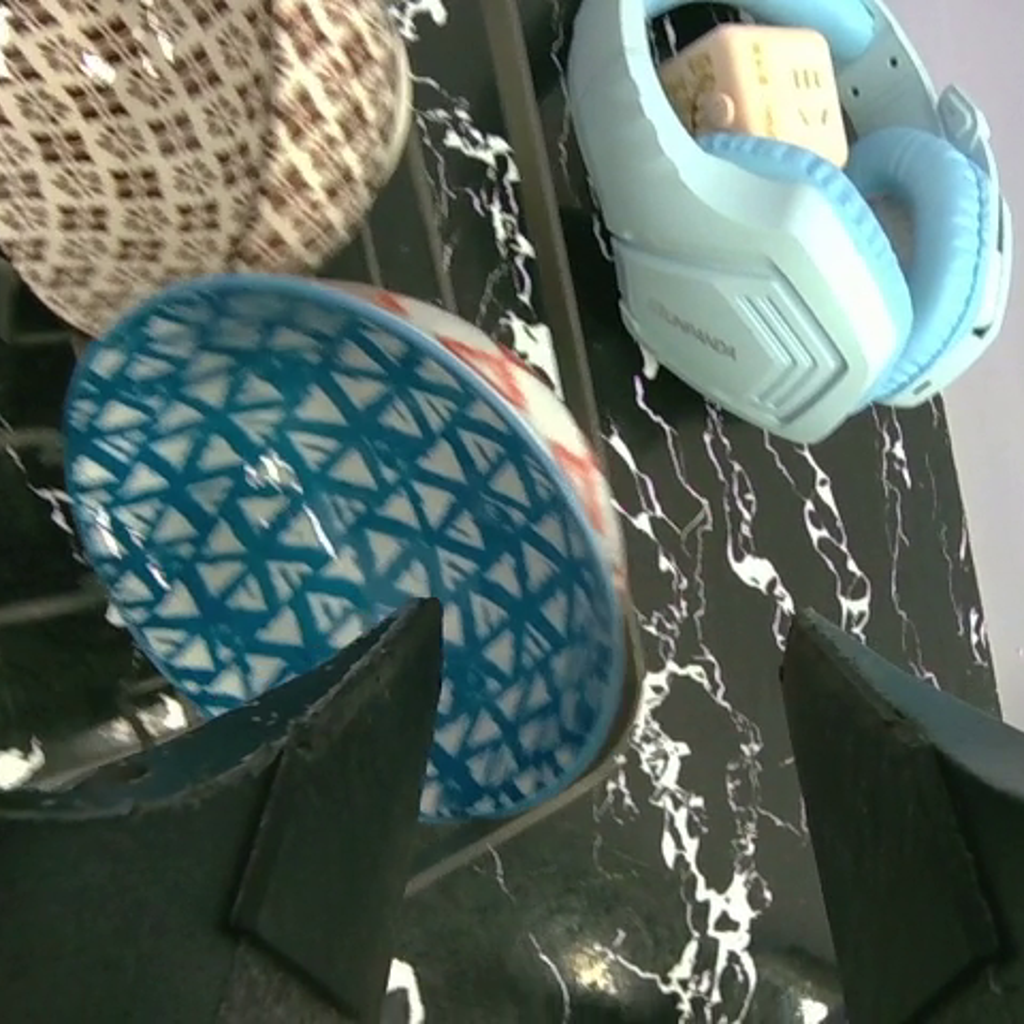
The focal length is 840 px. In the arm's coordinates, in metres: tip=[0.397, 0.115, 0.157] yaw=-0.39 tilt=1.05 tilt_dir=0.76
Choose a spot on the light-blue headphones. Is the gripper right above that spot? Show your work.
Light-blue headphones: pixel (769, 293)
Where the gripper would land: (608, 629)
Gap right in the image: about 0.114 m
Gap up in the image: about 0.100 m
Image right, in the arm's axes = (cos(yaw), sin(yaw)) = (cos(-0.39), sin(-0.39)) = (0.925, -0.380)
Image up, in the arm's axes = (-sin(yaw), cos(yaw)) = (0.380, 0.925)
Move = gap right * image right + gap up * image up = 0.114 * (0.925, -0.380) + 0.100 * (0.380, 0.925) = (0.143, 0.049) m
Target = tip + move = (0.397, 0.115) + (0.143, 0.049) = (0.540, 0.164) m
Distance to move = sqrt(0.143^2 + 0.049^2) = 0.151 m
Lined up (within 0.02 m)? 0.151 >= 0.02, so no
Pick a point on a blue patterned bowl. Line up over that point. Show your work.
Blue patterned bowl: pixel (291, 468)
Where the gripper would land: (608, 629)
Gap right in the image: about -0.037 m
Gap up in the image: about 0.033 m
Image right, in the arm's axes = (cos(yaw), sin(yaw)) = (cos(-0.39), sin(-0.39)) = (0.925, -0.380)
Image up, in the arm's axes = (-sin(yaw), cos(yaw)) = (0.380, 0.925)
Move = gap right * image right + gap up * image up = -0.037 * (0.925, -0.380) + 0.033 * (0.380, 0.925) = (-0.022, 0.045) m
Target = tip + move = (0.397, 0.115) + (-0.022, 0.045) = (0.375, 0.160) m
Distance to move = sqrt((-0.022)^2 + 0.045^2) = 0.050 m
Lined up already (within 0.02 m)? 0.050 >= 0.02, so no
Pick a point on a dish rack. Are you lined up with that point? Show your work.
Dish rack: pixel (16, 606)
Where the gripper would land: (608, 629)
Gap right in the image: about -0.088 m
Gap up in the image: about 0.001 m
Image right, in the arm's axes = (cos(yaw), sin(yaw)) = (cos(-0.39), sin(-0.39)) = (0.925, -0.380)
Image up, in the arm's axes = (-sin(yaw), cos(yaw)) = (0.380, 0.925)
Move = gap right * image right + gap up * image up = -0.088 * (0.925, -0.380) + 0.001 * (0.380, 0.925) = (-0.081, 0.034) m
Target = tip + move = (0.397, 0.115) + (-0.081, 0.034) = (0.316, 0.149) m
Distance to move = sqrt((-0.081)^2 + 0.034^2) = 0.088 m
Lined up (within 0.02 m)? 0.088 >= 0.02, so no
